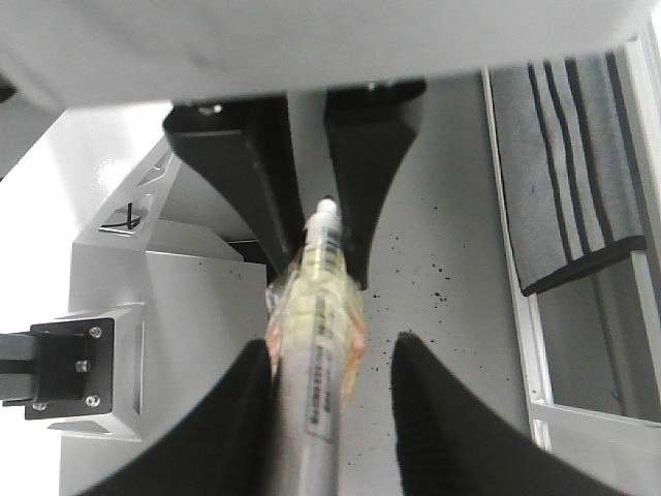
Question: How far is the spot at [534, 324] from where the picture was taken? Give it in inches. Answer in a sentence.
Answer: Seen from the camera, the spot at [534, 324] lies at a depth of 25.9 in.

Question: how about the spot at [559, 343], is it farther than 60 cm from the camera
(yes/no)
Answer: yes

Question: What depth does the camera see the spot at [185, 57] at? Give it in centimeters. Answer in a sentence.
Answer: In camera coordinates, the spot at [185, 57] has a depth of 6.7 cm.

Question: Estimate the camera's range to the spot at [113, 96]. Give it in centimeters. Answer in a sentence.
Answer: The depth of the spot at [113, 96] is 7.3 cm.

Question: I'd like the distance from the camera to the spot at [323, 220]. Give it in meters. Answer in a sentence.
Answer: Measured from the camera, the spot at [323, 220] is 0.158 m away.

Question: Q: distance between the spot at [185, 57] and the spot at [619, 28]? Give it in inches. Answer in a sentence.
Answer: The direct distance between the spot at [185, 57] and the spot at [619, 28] works out to 2.1 in.

